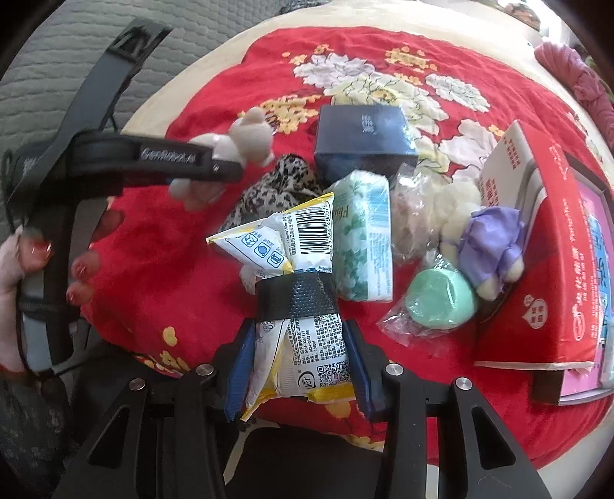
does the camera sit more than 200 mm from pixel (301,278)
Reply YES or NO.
NO
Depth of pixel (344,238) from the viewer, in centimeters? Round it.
13 cm
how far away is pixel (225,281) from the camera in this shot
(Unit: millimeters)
190 mm
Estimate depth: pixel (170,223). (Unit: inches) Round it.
9 in
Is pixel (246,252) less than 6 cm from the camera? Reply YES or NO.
NO
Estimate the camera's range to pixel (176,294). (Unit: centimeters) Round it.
19 cm
